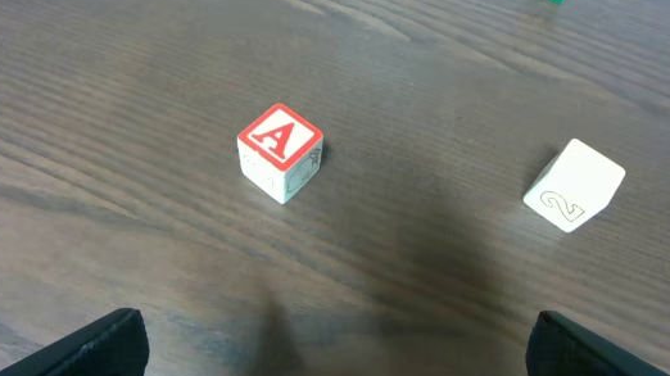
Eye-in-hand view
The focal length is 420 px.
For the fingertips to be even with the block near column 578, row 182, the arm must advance 111 mm.
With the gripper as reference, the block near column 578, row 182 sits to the right.
